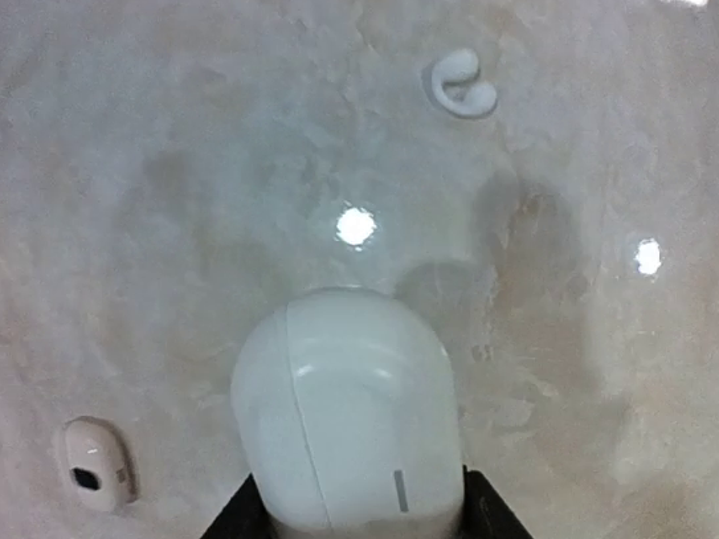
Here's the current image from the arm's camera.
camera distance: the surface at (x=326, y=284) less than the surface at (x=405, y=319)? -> no
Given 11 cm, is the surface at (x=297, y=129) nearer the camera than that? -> no
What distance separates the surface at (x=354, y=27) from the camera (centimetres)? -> 17.5
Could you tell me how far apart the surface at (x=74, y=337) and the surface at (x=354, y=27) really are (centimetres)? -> 21.1
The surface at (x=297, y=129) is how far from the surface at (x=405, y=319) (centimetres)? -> 12.8
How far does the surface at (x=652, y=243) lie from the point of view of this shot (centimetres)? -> 16.3
